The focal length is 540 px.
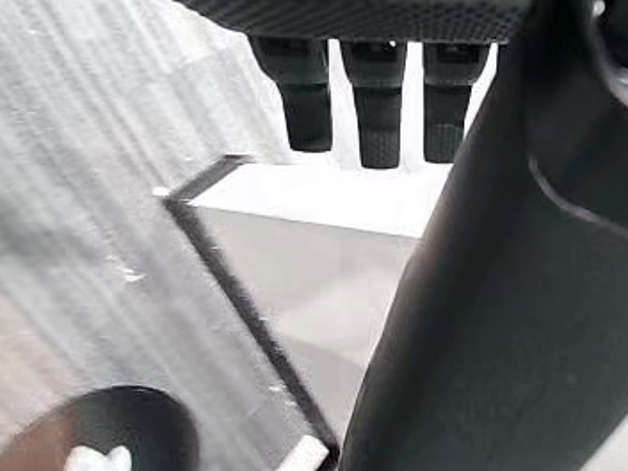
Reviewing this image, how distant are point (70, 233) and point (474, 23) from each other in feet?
2.818

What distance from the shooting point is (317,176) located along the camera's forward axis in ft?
2.350

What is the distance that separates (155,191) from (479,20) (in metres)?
0.890

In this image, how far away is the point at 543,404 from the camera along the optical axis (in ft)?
0.225

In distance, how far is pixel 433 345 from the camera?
0.240 feet

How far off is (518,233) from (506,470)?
0.041m

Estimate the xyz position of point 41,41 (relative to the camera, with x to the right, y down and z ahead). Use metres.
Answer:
(-0.354, -0.260, 0.797)

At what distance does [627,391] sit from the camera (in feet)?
0.215

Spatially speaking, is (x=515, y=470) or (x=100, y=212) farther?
(x=100, y=212)

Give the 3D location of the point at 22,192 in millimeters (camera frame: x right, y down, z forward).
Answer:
(-376, -59, 806)

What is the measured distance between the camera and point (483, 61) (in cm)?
11.4

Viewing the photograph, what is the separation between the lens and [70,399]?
0.871 meters

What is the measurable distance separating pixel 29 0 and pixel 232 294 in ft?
1.543

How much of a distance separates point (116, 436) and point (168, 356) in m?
0.137

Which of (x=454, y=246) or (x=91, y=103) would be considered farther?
(x=91, y=103)

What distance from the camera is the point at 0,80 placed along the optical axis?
2.542 feet

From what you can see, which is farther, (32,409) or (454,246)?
(32,409)

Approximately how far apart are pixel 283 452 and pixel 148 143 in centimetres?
64.8

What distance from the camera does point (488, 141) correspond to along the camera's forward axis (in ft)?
0.196

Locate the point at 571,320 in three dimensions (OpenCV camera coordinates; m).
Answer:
(0.030, 0.010, 0.060)

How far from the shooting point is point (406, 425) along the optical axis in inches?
3.20
